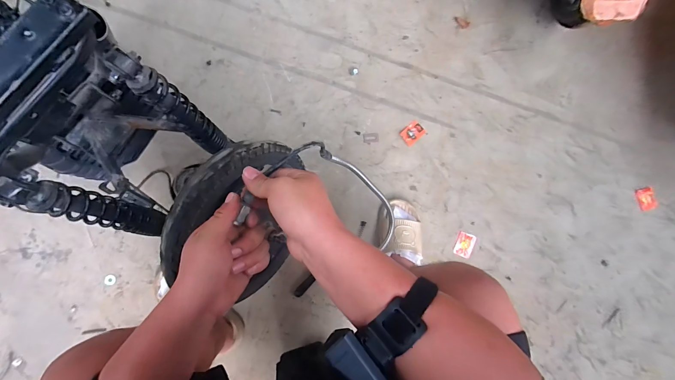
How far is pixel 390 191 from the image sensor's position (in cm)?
84.8

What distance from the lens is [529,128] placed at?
0.873m

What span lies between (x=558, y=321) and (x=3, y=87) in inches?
47.26

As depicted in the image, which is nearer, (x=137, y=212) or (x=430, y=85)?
(x=137, y=212)

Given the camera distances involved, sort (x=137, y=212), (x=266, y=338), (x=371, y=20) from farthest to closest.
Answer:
(x=371, y=20)
(x=266, y=338)
(x=137, y=212)

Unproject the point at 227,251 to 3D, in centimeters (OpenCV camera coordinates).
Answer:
(-11.6, 6.4, 30.4)

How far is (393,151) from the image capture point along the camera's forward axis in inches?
34.47

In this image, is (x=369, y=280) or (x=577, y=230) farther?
(x=577, y=230)

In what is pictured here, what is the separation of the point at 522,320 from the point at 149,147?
1.198 metres

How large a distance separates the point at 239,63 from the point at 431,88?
592mm

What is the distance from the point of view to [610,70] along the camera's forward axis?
85.2 centimetres

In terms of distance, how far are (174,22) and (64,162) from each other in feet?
1.651

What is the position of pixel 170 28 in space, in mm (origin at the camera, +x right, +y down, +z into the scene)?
(-500, -483, 866)

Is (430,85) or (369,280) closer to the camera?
(369,280)

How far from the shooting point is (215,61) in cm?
87.2

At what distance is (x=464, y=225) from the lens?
0.860 meters

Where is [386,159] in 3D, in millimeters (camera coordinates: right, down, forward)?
(149, -92, 878)

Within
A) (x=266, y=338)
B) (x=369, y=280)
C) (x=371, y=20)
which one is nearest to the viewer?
(x=369, y=280)

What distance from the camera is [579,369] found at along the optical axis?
0.828 m

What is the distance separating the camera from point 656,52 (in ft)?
2.930

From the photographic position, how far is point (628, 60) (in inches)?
32.77

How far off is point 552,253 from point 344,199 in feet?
2.073

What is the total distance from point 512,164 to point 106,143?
3.438 feet
